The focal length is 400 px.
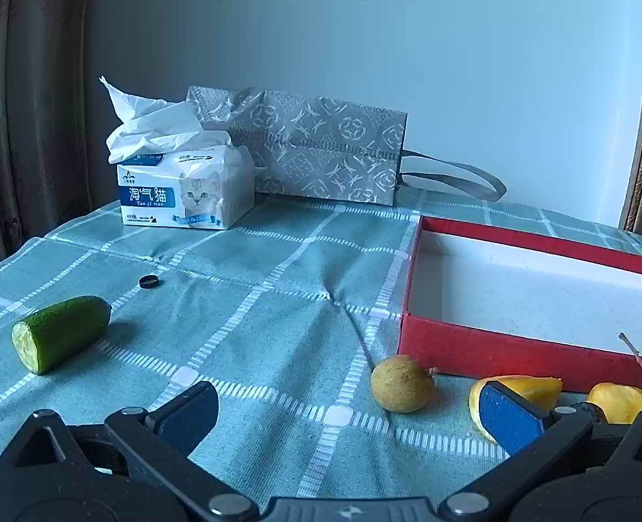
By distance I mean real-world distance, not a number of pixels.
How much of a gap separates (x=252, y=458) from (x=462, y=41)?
743 millimetres

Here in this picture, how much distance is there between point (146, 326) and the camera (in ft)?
0.814

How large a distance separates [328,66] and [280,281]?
576mm

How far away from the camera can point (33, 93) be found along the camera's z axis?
0.657 metres

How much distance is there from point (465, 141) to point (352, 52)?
274mm

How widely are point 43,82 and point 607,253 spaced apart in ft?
3.449

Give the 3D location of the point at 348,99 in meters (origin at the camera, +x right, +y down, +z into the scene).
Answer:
(0.049, -0.314, 0.742)

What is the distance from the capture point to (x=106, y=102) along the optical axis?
87.5 cm

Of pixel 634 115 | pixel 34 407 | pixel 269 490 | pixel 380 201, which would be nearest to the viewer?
pixel 269 490

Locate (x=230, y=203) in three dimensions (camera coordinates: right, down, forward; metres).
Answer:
(-0.091, -0.058, 0.400)

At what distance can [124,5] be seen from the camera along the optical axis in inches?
30.31

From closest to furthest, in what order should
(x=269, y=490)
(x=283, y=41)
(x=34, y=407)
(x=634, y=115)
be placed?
(x=269, y=490) < (x=34, y=407) < (x=634, y=115) < (x=283, y=41)

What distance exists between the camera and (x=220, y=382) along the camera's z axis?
0.207 meters

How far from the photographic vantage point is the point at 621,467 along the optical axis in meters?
0.055

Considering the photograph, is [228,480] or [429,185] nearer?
[228,480]

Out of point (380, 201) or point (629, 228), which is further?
point (629, 228)

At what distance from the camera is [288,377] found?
0.680 ft

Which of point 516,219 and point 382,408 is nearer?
point 382,408

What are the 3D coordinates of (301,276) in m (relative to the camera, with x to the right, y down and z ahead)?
(-0.015, 0.012, 0.314)

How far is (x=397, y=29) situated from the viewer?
66.4cm

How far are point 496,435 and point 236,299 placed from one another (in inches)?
8.21

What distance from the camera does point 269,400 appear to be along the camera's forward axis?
0.189m

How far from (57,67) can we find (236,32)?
0.470 meters
